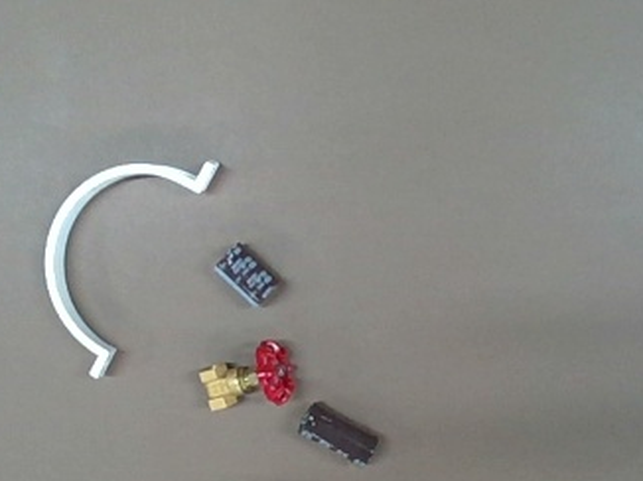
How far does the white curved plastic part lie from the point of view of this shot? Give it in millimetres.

Approx. 611 millimetres

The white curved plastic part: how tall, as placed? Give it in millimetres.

Approx. 24 millimetres

